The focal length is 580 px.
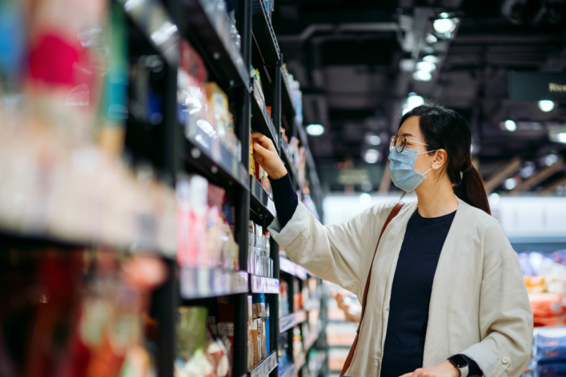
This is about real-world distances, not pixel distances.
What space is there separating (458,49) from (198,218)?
21.1 ft

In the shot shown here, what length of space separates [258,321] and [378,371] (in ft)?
1.73

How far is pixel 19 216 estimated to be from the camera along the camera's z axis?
0.68 meters

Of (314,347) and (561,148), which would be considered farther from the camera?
(561,148)

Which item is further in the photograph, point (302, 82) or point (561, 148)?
point (561, 148)

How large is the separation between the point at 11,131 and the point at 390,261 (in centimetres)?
173

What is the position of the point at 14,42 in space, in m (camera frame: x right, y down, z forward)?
(-0.33, -0.18, 0.73)

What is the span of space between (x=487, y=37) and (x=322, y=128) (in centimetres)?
360

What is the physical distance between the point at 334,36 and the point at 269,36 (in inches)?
158

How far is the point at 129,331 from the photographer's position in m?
0.99

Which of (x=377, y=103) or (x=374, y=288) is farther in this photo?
(x=377, y=103)

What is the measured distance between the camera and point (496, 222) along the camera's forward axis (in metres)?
2.20

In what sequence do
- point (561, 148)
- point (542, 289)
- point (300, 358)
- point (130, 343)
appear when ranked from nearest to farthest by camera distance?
point (130, 343) → point (300, 358) → point (542, 289) → point (561, 148)

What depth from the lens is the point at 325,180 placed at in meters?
11.3

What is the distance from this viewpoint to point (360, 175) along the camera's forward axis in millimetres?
10809

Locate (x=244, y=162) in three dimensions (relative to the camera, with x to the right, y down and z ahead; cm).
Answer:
(-13, -8, 190)

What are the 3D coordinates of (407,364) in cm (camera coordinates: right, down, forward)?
(45, 64, 206)

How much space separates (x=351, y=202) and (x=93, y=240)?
12.8 metres

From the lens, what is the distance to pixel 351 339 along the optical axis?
8.45m

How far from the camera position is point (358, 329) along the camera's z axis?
2266 millimetres

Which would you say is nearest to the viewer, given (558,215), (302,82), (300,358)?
(300,358)

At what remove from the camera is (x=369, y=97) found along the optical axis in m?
9.17

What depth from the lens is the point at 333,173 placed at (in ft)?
37.0
